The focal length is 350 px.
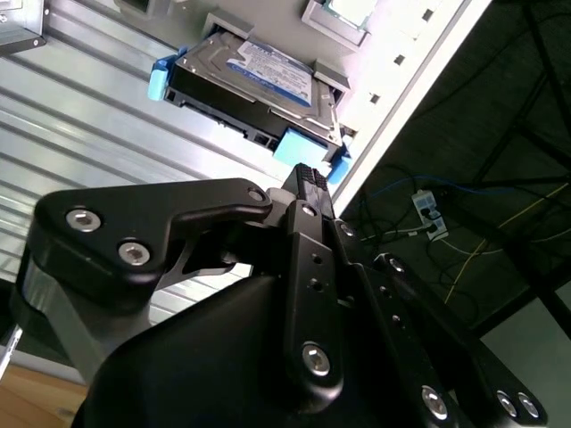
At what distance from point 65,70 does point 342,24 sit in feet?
0.87

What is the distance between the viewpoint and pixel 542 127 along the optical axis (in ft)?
3.76

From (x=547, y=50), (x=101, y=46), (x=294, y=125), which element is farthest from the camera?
(x=547, y=50)

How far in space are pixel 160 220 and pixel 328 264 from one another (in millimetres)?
45

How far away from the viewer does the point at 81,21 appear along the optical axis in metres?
0.31

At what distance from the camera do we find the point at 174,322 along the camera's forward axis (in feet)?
0.22

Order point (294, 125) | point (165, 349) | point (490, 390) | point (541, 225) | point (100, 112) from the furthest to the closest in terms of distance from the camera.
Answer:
point (541, 225)
point (100, 112)
point (294, 125)
point (490, 390)
point (165, 349)

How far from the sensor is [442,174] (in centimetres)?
126.8

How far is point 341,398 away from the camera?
68mm

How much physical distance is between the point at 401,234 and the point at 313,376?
4.723 feet

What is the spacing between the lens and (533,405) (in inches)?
3.33

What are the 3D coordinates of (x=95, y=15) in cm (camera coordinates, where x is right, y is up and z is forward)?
(-16.8, 17.6, 31.1)

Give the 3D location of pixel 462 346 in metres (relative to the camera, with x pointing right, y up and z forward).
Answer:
(0.048, -0.036, 0.094)

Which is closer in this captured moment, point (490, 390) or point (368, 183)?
point (490, 390)

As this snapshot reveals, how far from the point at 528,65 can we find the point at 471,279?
876 millimetres

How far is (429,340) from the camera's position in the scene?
4.00 inches

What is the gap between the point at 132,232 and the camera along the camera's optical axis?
76 millimetres

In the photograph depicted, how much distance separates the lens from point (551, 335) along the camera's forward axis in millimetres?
1427

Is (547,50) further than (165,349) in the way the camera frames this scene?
Yes

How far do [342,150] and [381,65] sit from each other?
0.16 m

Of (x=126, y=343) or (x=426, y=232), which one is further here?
(x=426, y=232)

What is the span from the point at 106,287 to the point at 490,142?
136.3cm

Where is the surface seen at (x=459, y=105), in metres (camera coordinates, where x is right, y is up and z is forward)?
(0.564, 0.345, 1.131)
